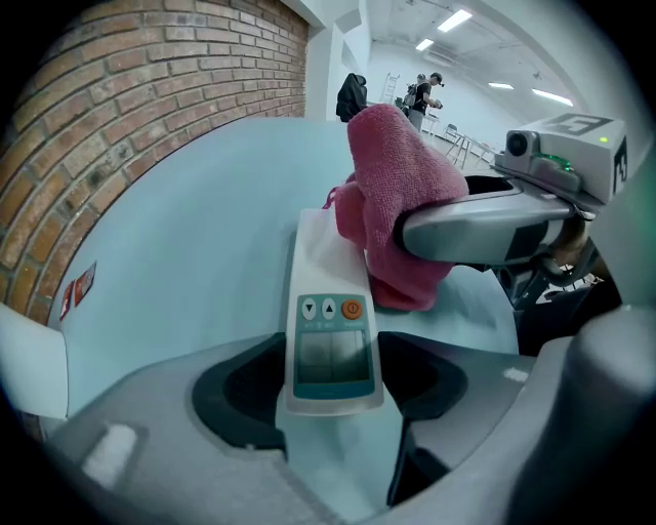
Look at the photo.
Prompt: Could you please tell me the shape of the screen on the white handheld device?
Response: Roughly rectangular

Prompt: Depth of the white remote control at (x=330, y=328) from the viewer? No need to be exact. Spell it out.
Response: nine centimetres

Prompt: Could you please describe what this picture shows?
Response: A gripper holds a white handheld device over a pale surface while another robotic gripper holds a pink cloth against it, with a brick wall on the left and a bright room behind.

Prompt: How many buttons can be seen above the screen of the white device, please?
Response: Three buttons

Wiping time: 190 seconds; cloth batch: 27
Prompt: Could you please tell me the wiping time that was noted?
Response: 190 seconds

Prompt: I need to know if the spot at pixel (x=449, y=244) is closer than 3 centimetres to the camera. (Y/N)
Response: N

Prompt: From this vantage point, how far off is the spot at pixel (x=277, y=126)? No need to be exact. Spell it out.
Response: thirty-eight centimetres

